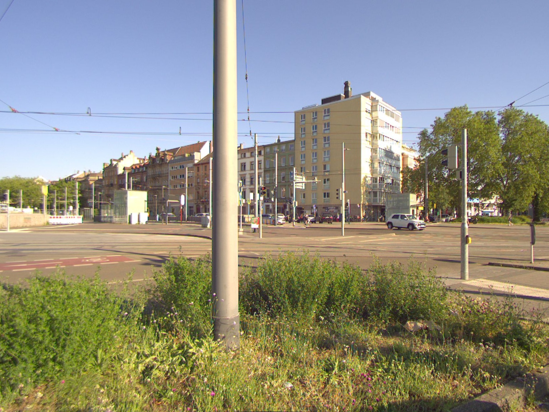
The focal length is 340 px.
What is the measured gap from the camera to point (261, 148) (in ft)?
261

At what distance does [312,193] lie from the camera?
7014 cm

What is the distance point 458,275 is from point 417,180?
5816 cm

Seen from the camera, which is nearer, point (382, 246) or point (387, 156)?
point (382, 246)

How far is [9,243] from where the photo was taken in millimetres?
15521

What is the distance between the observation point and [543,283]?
739 centimetres

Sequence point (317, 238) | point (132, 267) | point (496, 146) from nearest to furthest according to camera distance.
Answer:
point (132, 267) → point (317, 238) → point (496, 146)

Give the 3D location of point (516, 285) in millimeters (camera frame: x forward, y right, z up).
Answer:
(6980, 4997, -1584)

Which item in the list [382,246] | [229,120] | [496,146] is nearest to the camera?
[229,120]

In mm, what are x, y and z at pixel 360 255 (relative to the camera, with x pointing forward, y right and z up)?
(11702, 2966, -1661)

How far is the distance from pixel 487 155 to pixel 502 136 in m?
10.7

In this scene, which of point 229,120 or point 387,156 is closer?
point 229,120

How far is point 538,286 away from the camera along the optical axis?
693 centimetres

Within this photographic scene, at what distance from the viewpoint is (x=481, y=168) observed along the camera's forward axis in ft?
195

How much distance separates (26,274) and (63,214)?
42489 mm

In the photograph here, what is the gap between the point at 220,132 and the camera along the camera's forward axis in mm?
3533

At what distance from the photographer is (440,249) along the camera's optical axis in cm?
1354

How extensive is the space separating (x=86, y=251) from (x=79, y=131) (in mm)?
9422

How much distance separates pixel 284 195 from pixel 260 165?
1008cm

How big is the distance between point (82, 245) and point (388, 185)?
6466 cm

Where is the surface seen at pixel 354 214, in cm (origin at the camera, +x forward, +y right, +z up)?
(6260, 1476, -155)

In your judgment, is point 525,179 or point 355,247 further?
point 525,179

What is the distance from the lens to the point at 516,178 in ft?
191
